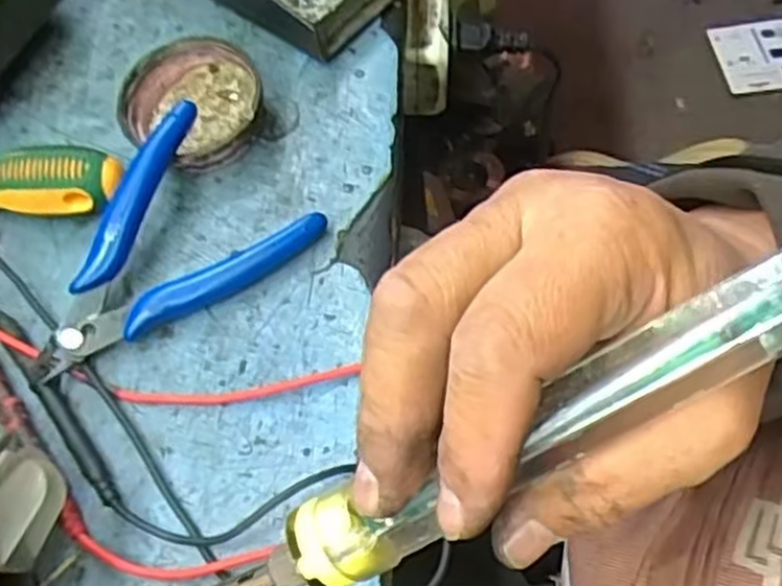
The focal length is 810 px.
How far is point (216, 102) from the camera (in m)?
0.353
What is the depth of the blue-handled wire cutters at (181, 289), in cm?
32.8
